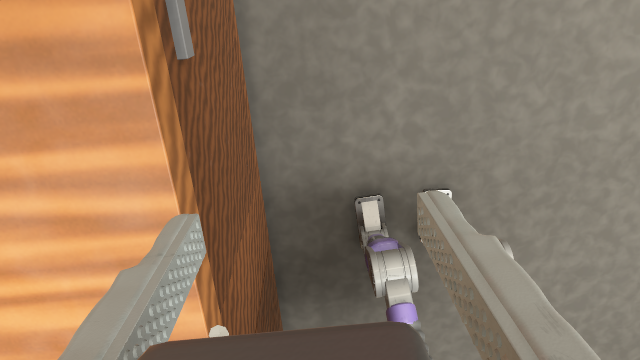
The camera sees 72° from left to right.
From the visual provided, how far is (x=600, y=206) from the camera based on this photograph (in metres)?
1.36

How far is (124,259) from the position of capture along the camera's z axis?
0.38 metres

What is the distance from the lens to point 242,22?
1136 mm

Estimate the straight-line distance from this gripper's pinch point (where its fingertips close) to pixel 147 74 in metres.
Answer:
0.22

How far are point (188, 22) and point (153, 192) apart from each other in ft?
1.30

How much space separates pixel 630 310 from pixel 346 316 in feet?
3.19

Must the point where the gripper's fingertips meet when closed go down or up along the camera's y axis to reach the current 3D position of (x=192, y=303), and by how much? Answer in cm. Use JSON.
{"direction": "down", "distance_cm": 9.4}

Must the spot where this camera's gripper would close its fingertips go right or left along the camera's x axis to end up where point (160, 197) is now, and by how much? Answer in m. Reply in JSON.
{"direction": "left", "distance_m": 0.124}

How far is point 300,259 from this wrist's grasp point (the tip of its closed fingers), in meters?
1.26

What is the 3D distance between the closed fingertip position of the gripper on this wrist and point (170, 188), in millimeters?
219

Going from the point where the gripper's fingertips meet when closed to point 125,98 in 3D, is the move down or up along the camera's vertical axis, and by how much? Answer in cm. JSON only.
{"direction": "up", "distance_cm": 7.6}

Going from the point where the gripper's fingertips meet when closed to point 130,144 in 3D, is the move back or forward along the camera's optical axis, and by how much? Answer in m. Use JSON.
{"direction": "forward", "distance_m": 0.172}

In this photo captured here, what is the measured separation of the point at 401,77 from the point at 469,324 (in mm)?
1146

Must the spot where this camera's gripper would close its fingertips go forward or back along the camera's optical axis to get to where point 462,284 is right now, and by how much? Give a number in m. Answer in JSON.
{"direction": "back", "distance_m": 0.050}

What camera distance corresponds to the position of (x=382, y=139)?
1.26 meters

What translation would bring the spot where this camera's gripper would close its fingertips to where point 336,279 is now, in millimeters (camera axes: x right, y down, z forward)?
(57, 305, 1264)

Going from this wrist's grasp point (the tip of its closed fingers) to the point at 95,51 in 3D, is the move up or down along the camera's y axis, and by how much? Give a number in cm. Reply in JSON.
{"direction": "up", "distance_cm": 10.7}

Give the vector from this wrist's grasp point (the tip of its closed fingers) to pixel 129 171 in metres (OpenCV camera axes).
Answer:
(-0.145, -0.023, 0.180)

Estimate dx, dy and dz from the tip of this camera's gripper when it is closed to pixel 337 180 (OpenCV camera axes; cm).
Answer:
(5.5, -1.5, 113.7)

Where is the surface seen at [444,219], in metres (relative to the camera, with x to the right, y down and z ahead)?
(0.040, 0.013, 0.142)
